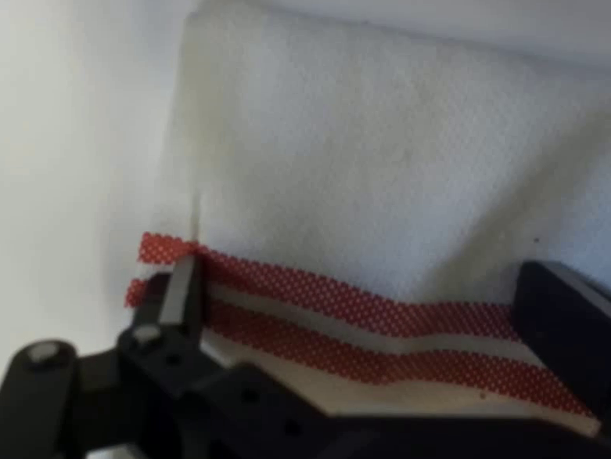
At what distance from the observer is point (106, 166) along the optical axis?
0.514 feet

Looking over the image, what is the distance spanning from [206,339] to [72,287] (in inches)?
1.73

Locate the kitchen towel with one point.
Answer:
(389, 133)

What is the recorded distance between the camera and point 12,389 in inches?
3.76

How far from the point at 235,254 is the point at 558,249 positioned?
8.6 centimetres

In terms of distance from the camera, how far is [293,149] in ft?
0.490

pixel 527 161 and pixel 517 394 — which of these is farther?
pixel 517 394

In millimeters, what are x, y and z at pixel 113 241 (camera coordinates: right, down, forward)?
(-56, 4, 164)

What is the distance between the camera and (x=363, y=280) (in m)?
0.159

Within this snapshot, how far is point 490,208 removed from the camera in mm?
152

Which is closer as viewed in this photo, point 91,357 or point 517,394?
point 91,357

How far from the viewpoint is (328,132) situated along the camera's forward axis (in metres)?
0.148

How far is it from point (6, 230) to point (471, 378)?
5.54 inches

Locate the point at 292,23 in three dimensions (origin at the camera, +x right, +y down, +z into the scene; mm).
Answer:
(-3, -52, 144)

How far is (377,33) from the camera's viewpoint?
0.478 feet

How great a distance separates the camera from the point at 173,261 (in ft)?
0.511

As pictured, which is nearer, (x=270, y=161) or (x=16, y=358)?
(x=16, y=358)

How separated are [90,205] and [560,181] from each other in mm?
127
